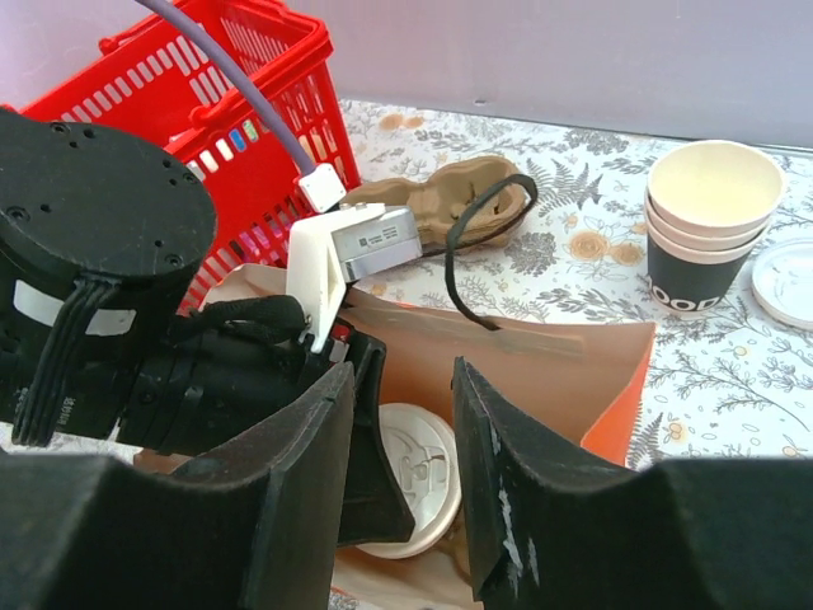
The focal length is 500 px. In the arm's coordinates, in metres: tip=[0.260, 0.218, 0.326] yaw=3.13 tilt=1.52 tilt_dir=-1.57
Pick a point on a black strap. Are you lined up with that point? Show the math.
Black strap: at (38, 416)
Spot straight below the gripper: (521, 565)
Error right in the image ≈ -0.114 m
Error up in the image ≈ -0.007 m, after correcting for the viewing angle (in raw pixels, the point is above the landing spot)
Image right, in the arm's axes = (cos(yaw), sin(yaw)) = (cos(3.13), sin(3.13)) = (-1.000, 0.012)
Image up, in the arm's axes = (-sin(yaw), cos(yaw)) = (-0.012, -1.000)
Move = error right × image right + error up × image up = -0.114 × (-1.000, 0.012) + (-0.007) × (-0.012, -1.000) = (0.114, 0.006) m
New position = tip + move = (0.260, 0.218) + (0.114, 0.006) = (0.374, 0.224) m
Distance to move = √(0.114² + 0.006²) = 0.114 m
Lined up (within 0.02 m)? 0.114 ≥ 0.02, so no
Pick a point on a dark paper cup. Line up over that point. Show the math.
Dark paper cup: at (690, 280)
Spot straight below the gripper: (521, 565)
Error right in the image ≈ 0.173 m
Error up in the image ≈ 0.191 m
Image right, in the arm's axes = (cos(yaw), sin(yaw)) = (cos(3.13), sin(3.13)) = (-1.000, 0.012)
Image up, in the arm's axes = (-sin(yaw), cos(yaw)) = (-0.012, -1.000)
Move = error right × image right + error up × image up = 0.173 × (-1.000, 0.012) + 0.191 × (-0.012, -1.000) = (-0.175, -0.189) m
New position = tip + move = (0.260, 0.218) + (-0.175, -0.189) = (0.085, 0.029) m
Distance to move = √((-0.175)² + (-0.189)²) = 0.258 m
Lined up already (within 0.02 m)? 0.258 ≥ 0.02, so no
